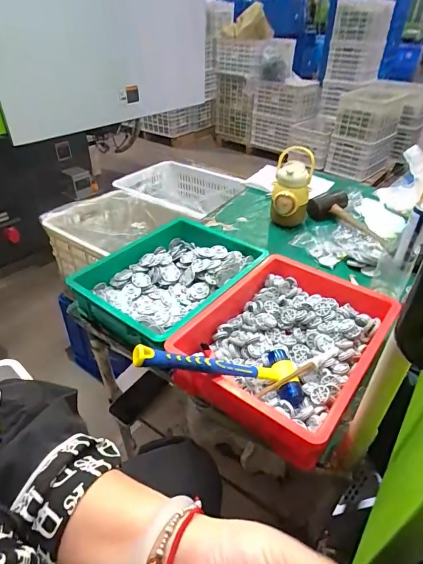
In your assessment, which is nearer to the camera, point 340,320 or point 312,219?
point 340,320

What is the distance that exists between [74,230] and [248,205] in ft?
2.110

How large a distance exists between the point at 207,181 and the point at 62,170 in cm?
112.6

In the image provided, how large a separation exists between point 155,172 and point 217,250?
0.926 metres

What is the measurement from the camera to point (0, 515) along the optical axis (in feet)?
0.707

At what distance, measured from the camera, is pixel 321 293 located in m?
0.735

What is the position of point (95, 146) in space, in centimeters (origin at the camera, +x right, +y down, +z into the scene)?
(-86.0, -100.7, 265.0)

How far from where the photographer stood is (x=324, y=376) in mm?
571

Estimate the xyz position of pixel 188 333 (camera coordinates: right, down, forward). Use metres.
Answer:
(-0.038, 0.084, 0.585)

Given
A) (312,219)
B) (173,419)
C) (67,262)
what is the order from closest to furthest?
1. (173,419)
2. (312,219)
3. (67,262)

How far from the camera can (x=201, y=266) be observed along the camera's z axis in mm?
779

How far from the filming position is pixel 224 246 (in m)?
0.858

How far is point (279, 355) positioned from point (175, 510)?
380 mm

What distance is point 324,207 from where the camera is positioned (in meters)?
1.059

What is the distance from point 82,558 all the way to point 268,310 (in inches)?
20.97

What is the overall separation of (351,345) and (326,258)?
0.340 m

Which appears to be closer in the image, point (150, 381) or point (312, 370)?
point (312, 370)

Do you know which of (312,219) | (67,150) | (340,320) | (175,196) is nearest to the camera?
(340,320)

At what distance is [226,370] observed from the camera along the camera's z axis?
0.509 m

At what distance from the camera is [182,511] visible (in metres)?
0.229

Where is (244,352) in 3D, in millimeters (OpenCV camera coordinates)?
(58, 122, 622)

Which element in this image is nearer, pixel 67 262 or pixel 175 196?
pixel 67 262

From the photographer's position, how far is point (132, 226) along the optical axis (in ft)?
4.525
